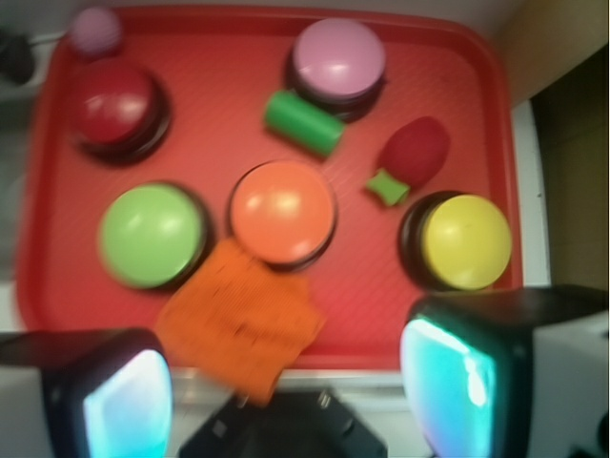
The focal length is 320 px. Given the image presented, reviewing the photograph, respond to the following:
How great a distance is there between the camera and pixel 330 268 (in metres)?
0.26

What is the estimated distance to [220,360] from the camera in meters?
0.22

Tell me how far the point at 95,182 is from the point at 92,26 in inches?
5.26

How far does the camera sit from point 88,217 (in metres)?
0.26

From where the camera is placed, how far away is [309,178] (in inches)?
9.33

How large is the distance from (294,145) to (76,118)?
0.17 metres

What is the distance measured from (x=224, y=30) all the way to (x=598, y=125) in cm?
34.0

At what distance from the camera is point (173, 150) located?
263 mm

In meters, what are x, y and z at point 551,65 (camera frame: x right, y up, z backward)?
(0.202, 0.130, -0.219)

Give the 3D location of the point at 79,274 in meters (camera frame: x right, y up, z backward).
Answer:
(-0.172, -0.033, -0.249)

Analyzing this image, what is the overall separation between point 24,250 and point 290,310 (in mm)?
221

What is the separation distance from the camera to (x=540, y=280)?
26.7 centimetres

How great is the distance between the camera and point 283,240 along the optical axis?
9.09 inches

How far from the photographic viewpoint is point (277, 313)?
231 millimetres

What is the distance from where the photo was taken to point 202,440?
0.22 m

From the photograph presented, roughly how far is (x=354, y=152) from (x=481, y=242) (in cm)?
12.3

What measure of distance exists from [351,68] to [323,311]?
7.58 inches

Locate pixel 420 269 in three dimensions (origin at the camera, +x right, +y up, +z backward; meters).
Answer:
(0.103, -0.028, -0.245)
